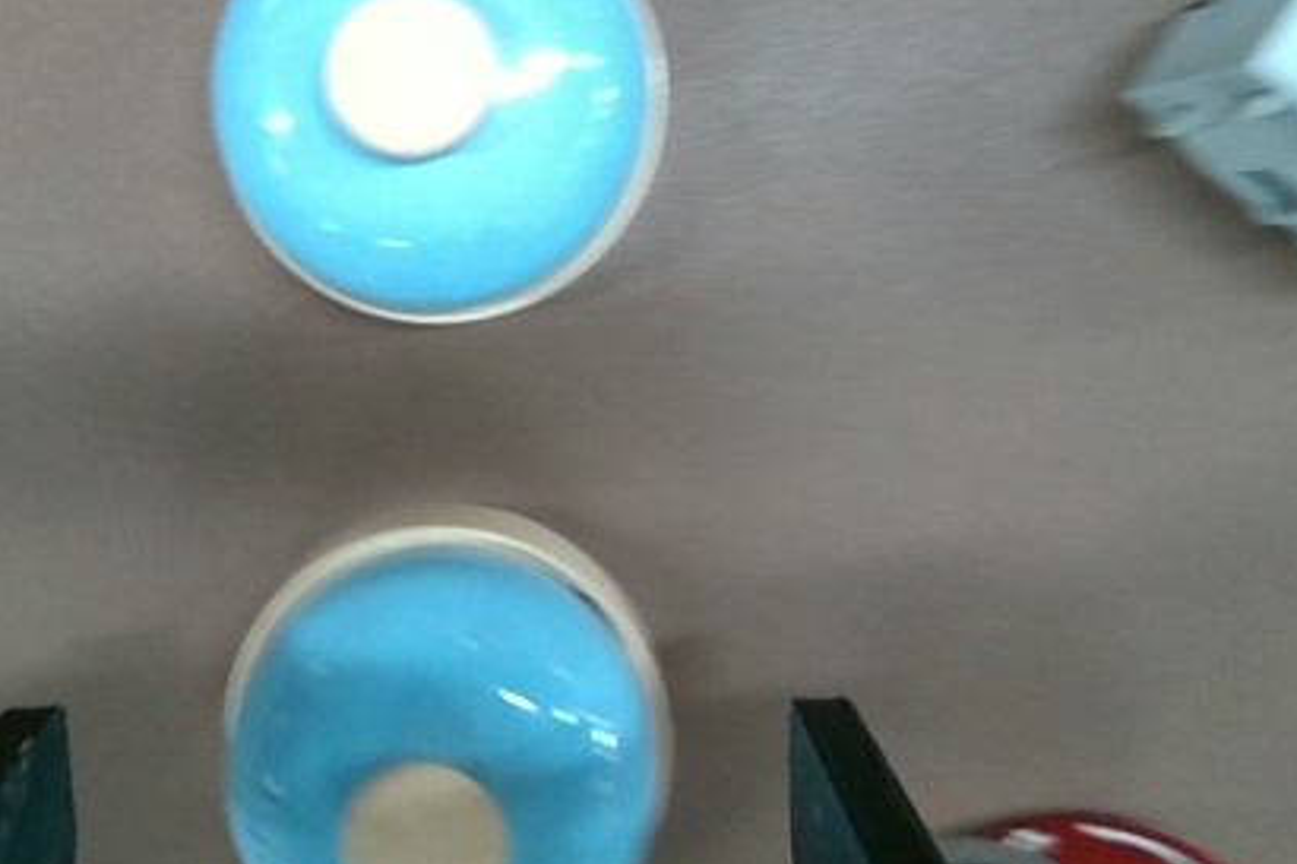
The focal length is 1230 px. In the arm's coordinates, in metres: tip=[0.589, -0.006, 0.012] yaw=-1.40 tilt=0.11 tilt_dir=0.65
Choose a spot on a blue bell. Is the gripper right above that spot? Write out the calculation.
Blue bell: pixel (441, 754)
Spot straight below the gripper: (430, 726)
Gap right in the picture ≈ 0.003 m
Gap up in the picture ≈ 0.001 m
Picture right, in the arm's axes = (cos(yaw), sin(yaw)) = (cos(-1.40), sin(-1.40)) = (0.170, -0.985)
Picture up, in the arm's axes = (-sin(yaw), cos(yaw)) = (0.985, 0.170)
Move = gap right × picture right + gap up × picture up = 0.003 × (0.170, -0.985) + 0.001 × (0.985, 0.170) = (0.001, -0.003) m
New position = tip + move = (0.589, -0.006) + (0.001, -0.003) = (0.590, -0.009) m
Distance to move = √(0.001² + (-0.003)²) = 0.003 m
Lined up (within 0.02 m)? 0.003 < 0.02, so yes
